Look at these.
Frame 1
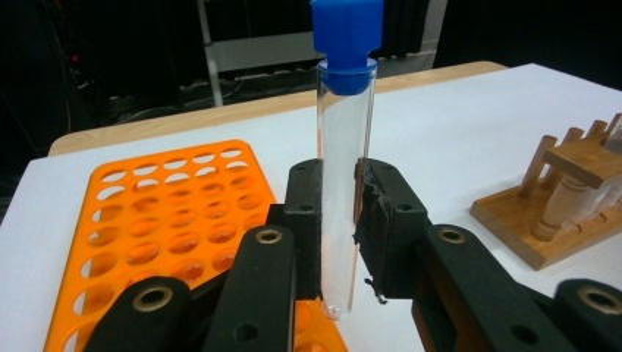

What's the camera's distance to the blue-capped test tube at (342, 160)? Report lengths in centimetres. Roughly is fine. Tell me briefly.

Around 7 centimetres.

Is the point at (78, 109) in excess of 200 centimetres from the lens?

nope

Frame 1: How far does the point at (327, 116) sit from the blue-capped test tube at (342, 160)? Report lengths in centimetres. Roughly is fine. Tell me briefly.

That's roughly 1 centimetre.

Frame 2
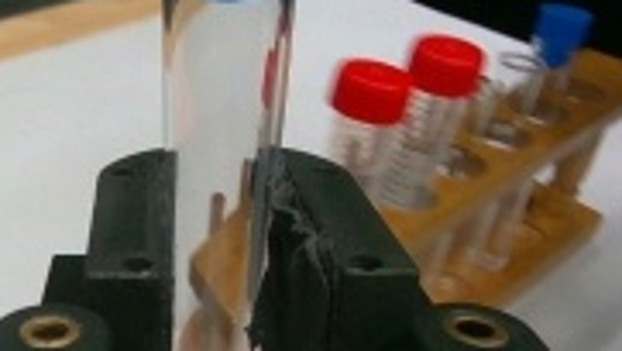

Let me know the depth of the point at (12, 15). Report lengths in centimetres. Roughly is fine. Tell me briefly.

Estimated at 198 centimetres.

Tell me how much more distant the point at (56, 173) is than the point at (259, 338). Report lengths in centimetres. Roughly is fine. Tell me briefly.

27 centimetres more distance.

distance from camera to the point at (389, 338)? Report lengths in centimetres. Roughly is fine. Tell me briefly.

It's 8 centimetres away.

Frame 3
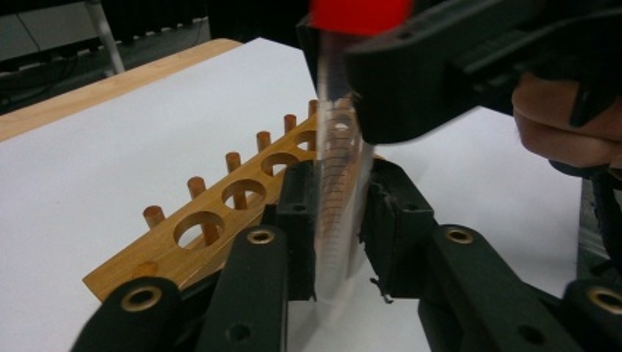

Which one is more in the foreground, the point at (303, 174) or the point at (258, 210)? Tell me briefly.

The closer one is the point at (303, 174).

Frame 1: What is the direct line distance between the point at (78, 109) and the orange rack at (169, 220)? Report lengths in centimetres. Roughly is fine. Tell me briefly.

The distance is about 137 centimetres.

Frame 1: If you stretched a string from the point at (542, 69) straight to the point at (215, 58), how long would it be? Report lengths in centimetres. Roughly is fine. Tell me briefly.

147 centimetres

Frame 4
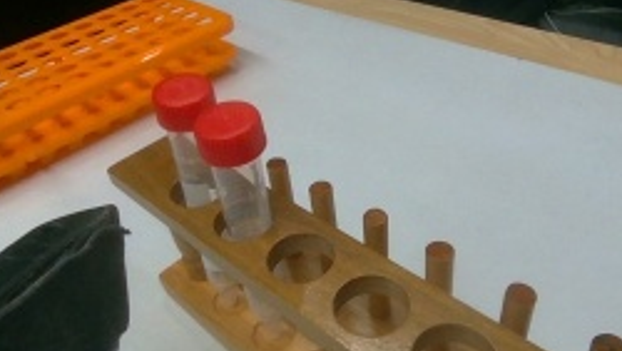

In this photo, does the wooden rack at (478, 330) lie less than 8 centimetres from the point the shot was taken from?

nope

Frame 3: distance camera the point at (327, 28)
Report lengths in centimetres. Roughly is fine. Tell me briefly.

7 centimetres from the camera.

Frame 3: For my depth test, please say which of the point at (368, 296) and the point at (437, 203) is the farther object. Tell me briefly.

The point at (437, 203).

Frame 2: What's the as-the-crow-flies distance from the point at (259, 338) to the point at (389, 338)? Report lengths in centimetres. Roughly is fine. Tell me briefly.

I get 2 centimetres.

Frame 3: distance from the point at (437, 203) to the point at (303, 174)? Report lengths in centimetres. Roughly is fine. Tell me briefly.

It comes to 23 centimetres.

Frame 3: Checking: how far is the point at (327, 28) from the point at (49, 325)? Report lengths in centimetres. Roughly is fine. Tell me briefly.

Estimated: 24 centimetres.

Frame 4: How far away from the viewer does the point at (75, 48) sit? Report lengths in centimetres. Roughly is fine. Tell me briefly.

Close to 44 centimetres.

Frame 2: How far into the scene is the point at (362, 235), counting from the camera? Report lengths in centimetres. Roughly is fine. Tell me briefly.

Depth: 8 centimetres.

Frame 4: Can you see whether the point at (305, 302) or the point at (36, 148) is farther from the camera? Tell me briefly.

The point at (36, 148) is farther.

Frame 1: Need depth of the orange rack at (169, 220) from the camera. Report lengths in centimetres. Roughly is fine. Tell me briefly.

Depth: 21 centimetres.

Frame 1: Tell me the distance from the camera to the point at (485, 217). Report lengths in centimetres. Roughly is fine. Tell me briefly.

Roughly 26 centimetres from the viewpoint.

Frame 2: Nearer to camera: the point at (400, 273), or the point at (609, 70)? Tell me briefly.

That's the point at (400, 273).

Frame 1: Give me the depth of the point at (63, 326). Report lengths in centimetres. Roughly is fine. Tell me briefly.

15 centimetres.

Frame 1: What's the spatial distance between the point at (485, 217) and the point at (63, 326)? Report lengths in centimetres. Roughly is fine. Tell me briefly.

Somewhere around 29 centimetres.

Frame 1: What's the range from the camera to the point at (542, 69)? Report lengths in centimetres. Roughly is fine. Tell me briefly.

The depth is 58 centimetres.

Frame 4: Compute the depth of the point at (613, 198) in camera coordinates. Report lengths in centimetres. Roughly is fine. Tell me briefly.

I'd say 30 centimetres.

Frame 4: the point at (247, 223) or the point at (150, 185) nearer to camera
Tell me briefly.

The point at (247, 223) is the nearer one.

